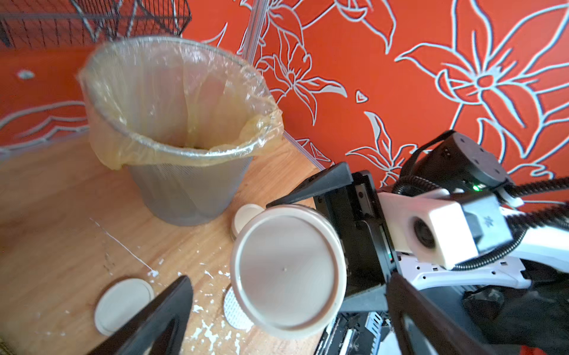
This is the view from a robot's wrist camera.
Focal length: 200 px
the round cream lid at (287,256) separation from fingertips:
3 cm
